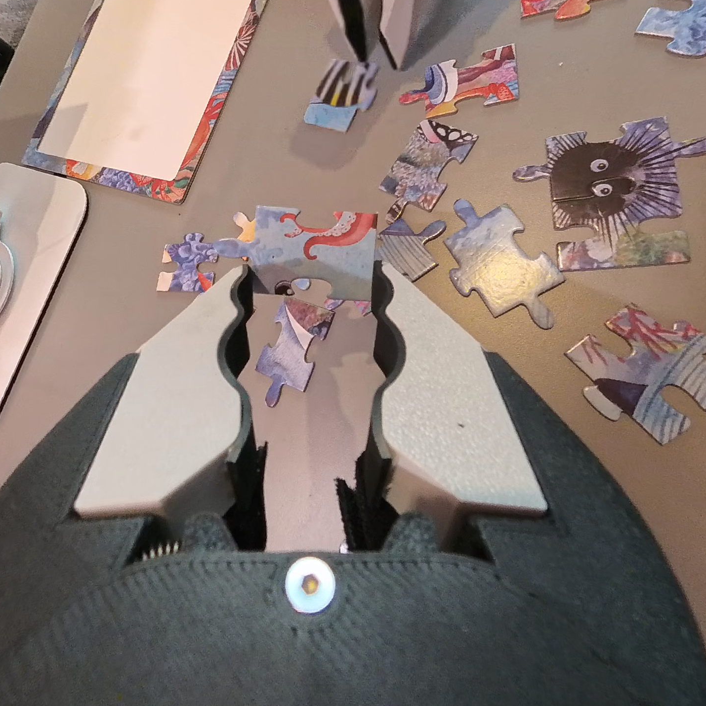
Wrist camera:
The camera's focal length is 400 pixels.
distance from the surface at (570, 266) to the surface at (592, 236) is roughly 1.7 cm
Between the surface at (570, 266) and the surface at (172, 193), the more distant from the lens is the surface at (172, 193).
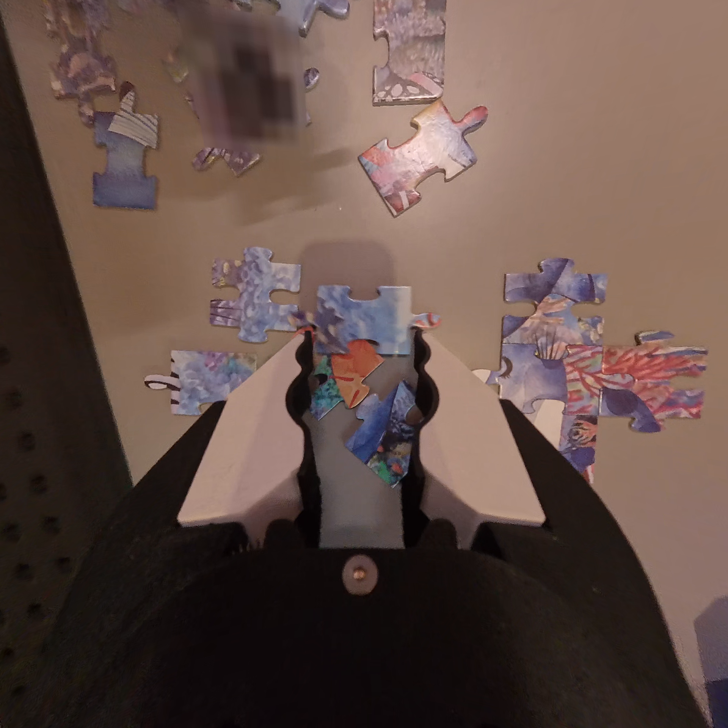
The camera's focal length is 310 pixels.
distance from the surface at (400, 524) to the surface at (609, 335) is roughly 14.1 cm
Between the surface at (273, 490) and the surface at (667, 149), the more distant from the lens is the surface at (667, 149).
